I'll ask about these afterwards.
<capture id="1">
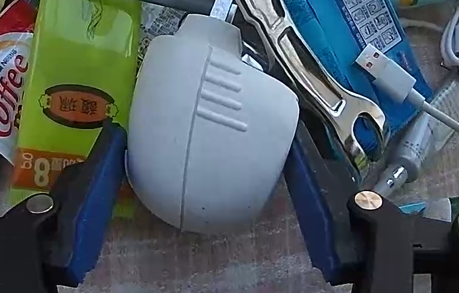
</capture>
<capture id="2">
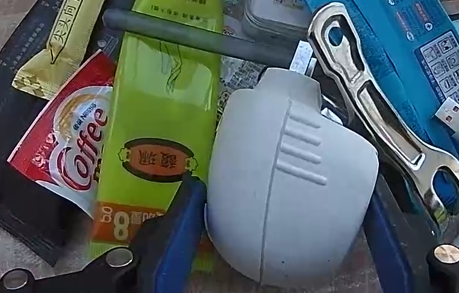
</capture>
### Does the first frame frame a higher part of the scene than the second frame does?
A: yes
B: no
B

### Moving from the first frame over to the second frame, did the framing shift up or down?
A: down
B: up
B

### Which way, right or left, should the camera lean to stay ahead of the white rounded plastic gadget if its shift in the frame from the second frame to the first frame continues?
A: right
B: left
B

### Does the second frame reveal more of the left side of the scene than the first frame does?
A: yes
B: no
A

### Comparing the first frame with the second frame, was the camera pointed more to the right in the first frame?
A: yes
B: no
A

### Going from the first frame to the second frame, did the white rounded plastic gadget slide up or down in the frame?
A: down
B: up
A

